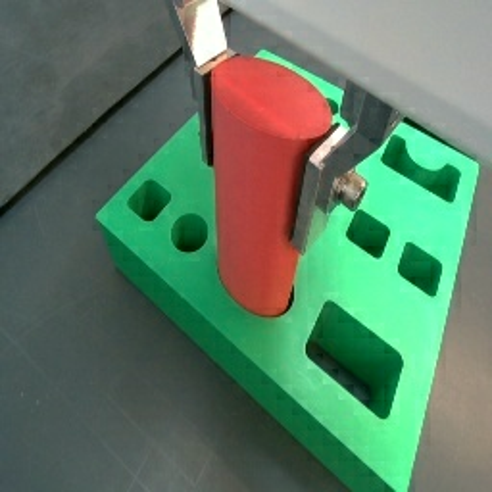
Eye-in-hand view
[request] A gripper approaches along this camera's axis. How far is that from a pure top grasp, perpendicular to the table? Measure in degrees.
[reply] About 37°.
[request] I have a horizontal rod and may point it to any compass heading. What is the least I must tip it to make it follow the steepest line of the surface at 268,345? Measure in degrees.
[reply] About 1°.
